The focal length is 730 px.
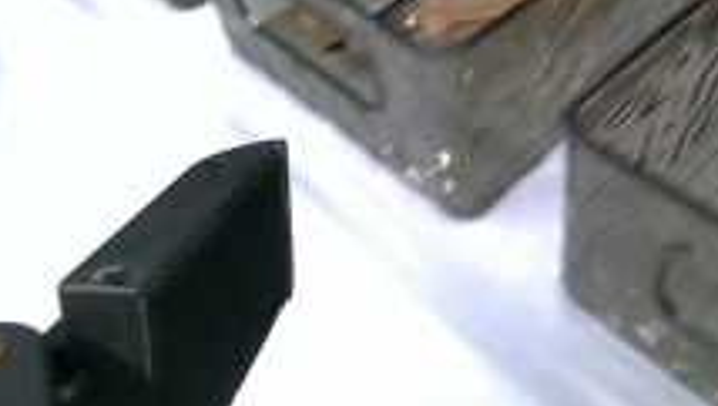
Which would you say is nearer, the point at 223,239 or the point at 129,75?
the point at 223,239

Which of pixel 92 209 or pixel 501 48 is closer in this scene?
pixel 501 48

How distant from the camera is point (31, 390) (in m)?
0.06

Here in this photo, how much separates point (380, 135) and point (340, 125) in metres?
0.03

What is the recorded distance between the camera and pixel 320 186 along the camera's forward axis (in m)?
0.27

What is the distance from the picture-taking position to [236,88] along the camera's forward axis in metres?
0.31

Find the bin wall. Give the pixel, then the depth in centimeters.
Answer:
[716, 280], 15.4 centimeters

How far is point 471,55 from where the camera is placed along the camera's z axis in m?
0.19

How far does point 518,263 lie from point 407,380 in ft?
0.17

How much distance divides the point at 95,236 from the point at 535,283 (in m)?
0.15

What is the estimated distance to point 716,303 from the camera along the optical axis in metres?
0.16

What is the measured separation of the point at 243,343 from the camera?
8.7cm

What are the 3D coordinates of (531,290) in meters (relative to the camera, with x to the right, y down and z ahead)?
(0.054, 0.027, 0.227)

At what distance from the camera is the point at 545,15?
204 millimetres

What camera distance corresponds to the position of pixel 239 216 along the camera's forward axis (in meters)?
0.08

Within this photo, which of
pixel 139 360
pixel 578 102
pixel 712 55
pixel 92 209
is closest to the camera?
pixel 139 360

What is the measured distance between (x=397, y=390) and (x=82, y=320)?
159 millimetres

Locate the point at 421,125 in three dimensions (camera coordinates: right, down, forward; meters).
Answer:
(0.019, -0.024, 0.223)
